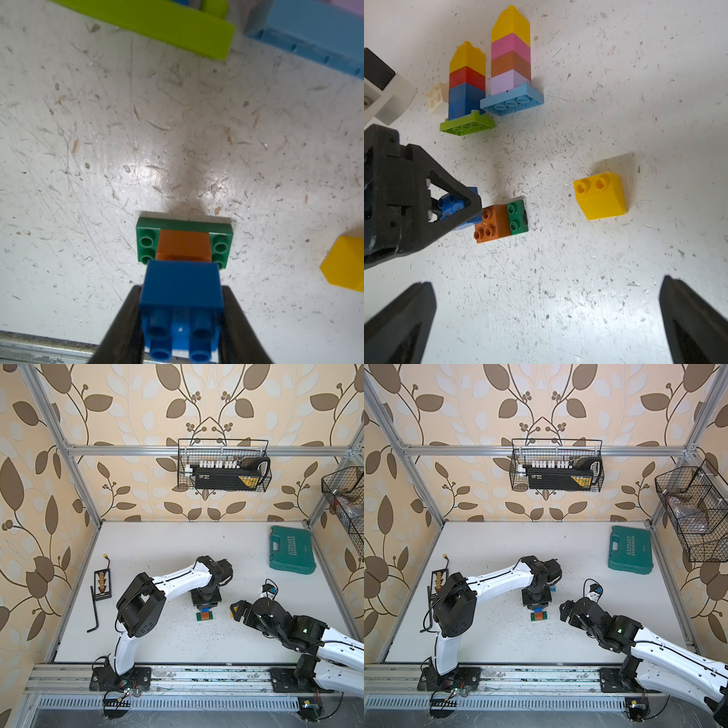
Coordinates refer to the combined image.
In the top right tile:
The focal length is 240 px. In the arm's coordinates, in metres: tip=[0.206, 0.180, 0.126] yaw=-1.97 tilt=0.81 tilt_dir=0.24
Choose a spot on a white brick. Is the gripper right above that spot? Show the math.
White brick: pixel (436, 97)
Where the gripper would land: (622, 249)
Error right in the image ≈ -0.238 m
Error up in the image ≈ 0.170 m
Image right, in the arm's axes = (cos(yaw), sin(yaw)) = (cos(-1.97), sin(-1.97)) = (-0.389, -0.921)
Image up, in the arm's axes = (-sin(yaw), cos(yaw)) = (0.921, -0.389)
Move = error right × image right + error up × image up = -0.238 × (-0.389, -0.921) + 0.170 × (0.921, -0.389) = (0.249, 0.153) m
New position = tip + move = (0.206, 0.180) + (0.249, 0.153) = (0.455, 0.333) m
Distance to move = √(0.249² + 0.153²) = 0.292 m
Lined up (within 0.02 m)? 0.292 ≥ 0.02, so no
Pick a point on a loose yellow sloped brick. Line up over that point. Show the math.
Loose yellow sloped brick: pixel (600, 196)
Where the gripper would land: (622, 249)
Error right in the image ≈ -0.007 m
Error up in the image ≈ 0.040 m
Image right, in the arm's axes = (cos(yaw), sin(yaw)) = (cos(-1.97), sin(-1.97)) = (-0.389, -0.921)
Image up, in the arm's axes = (-sin(yaw), cos(yaw)) = (0.921, -0.389)
Move = error right × image right + error up × image up = -0.007 × (-0.389, -0.921) + 0.040 × (0.921, -0.389) = (0.040, -0.009) m
New position = tip + move = (0.206, 0.180) + (0.040, -0.009) = (0.246, 0.171) m
Distance to move = √(0.040² + (-0.009)²) = 0.041 m
Lined up to begin with (within 0.02 m)? 0.041 ≥ 0.02, so no
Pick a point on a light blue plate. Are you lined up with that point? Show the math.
Light blue plate: pixel (512, 104)
Where the gripper would land: (622, 249)
Error right in the image ≈ -0.103 m
Error up in the image ≈ 0.134 m
Image right, in the arm's axes = (cos(yaw), sin(yaw)) = (cos(-1.97), sin(-1.97)) = (-0.389, -0.921)
Image up, in the arm's axes = (-sin(yaw), cos(yaw)) = (0.921, -0.389)
Move = error right × image right + error up × image up = -0.103 × (-0.389, -0.921) + 0.134 × (0.921, -0.389) = (0.163, 0.043) m
New position = tip + move = (0.206, 0.180) + (0.163, 0.043) = (0.369, 0.223) m
Distance to move = √(0.163² + 0.043²) = 0.169 m
Lined up (within 0.02 m)? 0.169 ≥ 0.02, so no
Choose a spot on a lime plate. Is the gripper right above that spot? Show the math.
Lime plate: pixel (467, 127)
Where the gripper would land: (622, 249)
Error right in the image ≈ -0.177 m
Error up in the image ≈ 0.122 m
Image right, in the arm's axes = (cos(yaw), sin(yaw)) = (cos(-1.97), sin(-1.97)) = (-0.389, -0.921)
Image up, in the arm's axes = (-sin(yaw), cos(yaw)) = (0.921, -0.389)
Move = error right × image right + error up × image up = -0.177 × (-0.389, -0.921) + 0.122 × (0.921, -0.389) = (0.181, 0.116) m
New position = tip + move = (0.206, 0.180) + (0.181, 0.116) = (0.387, 0.296) m
Distance to move = √(0.181² + 0.116²) = 0.215 m
Lined up (within 0.02 m)? 0.215 ≥ 0.02, so no
